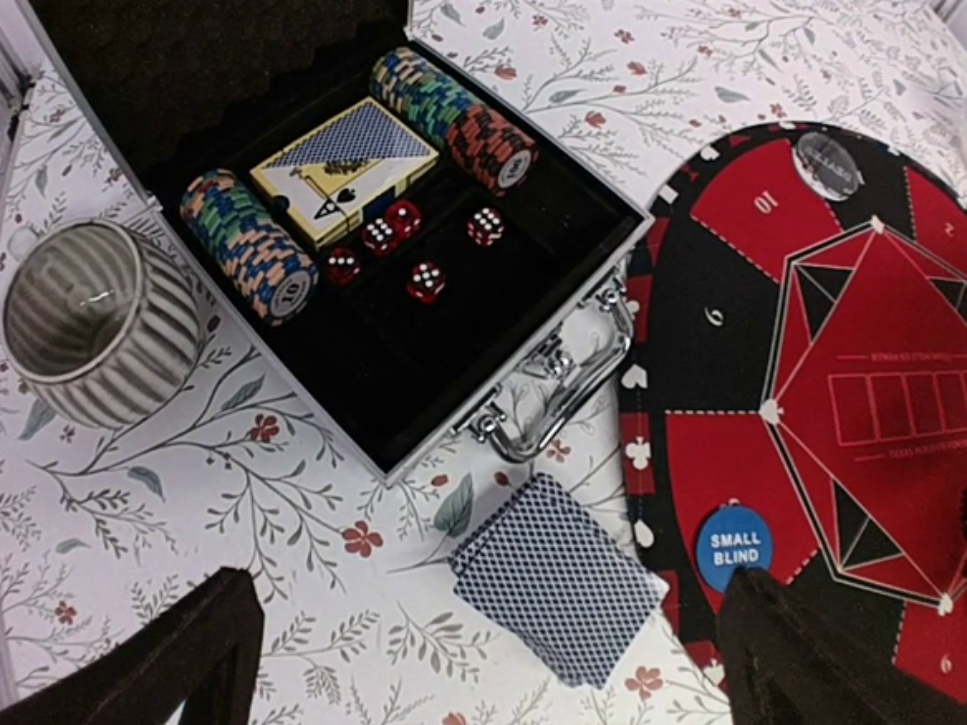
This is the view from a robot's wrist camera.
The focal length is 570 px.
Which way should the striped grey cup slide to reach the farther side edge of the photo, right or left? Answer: right
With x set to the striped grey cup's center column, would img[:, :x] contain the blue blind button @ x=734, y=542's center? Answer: no
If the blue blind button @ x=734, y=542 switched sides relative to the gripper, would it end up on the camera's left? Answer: yes
